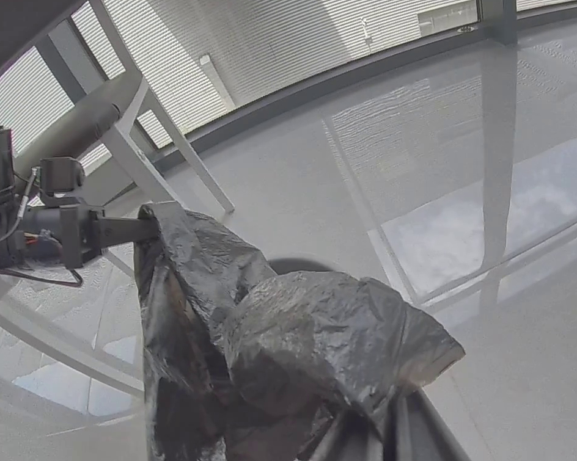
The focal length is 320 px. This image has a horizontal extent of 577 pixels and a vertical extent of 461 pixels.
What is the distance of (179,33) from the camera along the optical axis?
38.80 inches

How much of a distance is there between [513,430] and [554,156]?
573mm

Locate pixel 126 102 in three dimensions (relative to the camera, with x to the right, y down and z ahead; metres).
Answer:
(-0.216, -0.158, 0.388)

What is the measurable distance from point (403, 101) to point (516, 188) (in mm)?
500

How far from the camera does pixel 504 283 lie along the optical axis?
0.426m

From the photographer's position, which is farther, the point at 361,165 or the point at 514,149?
the point at 361,165

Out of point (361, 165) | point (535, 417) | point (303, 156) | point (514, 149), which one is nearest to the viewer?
point (535, 417)

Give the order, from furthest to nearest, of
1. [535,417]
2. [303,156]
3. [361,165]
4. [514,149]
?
[303,156] > [361,165] > [514,149] > [535,417]

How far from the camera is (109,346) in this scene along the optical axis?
2.528ft

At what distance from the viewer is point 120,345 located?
75.1cm

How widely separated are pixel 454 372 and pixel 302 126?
2.822 ft

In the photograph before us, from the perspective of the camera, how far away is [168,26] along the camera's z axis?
96.6cm

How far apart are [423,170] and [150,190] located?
0.555m

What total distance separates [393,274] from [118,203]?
115.8 cm

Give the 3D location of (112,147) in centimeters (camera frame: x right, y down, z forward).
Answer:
(-20.9, -9.2, 35.8)

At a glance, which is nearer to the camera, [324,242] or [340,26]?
[324,242]

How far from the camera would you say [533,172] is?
1.700ft

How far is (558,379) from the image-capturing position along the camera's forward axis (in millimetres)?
301

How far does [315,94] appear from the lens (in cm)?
108.8

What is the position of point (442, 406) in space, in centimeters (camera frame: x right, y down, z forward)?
(20.2, 25.4, 37.4)

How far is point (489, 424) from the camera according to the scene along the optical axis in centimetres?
32.2

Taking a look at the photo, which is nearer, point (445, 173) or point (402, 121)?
point (445, 173)

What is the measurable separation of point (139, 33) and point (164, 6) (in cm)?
12.6
